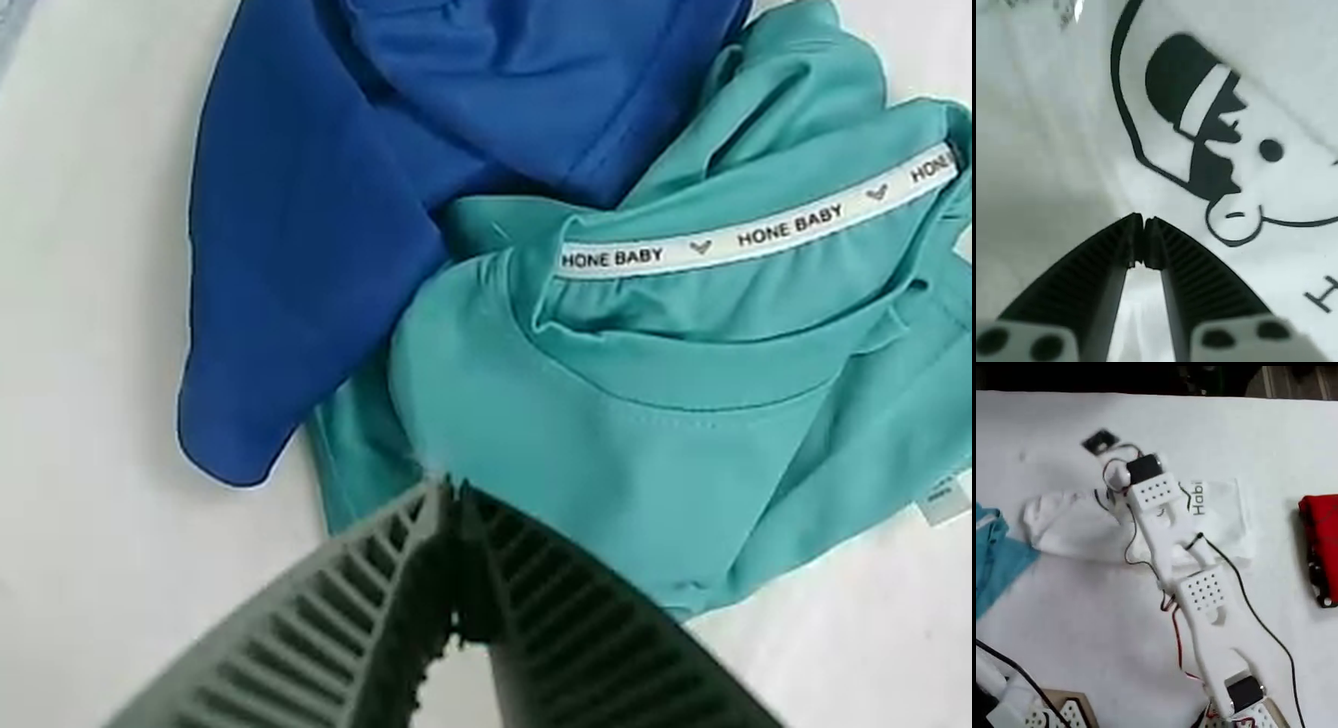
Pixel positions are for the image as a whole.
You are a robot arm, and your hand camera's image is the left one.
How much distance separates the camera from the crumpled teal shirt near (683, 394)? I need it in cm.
approx. 26.2 cm
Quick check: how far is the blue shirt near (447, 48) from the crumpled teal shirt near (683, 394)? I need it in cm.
approx. 13.0 cm
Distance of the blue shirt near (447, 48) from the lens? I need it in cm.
approx. 30.0 cm
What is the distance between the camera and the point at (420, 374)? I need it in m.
approx. 0.289 m
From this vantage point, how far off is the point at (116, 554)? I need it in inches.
approx. 14.1 in
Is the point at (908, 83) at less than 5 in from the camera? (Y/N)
N
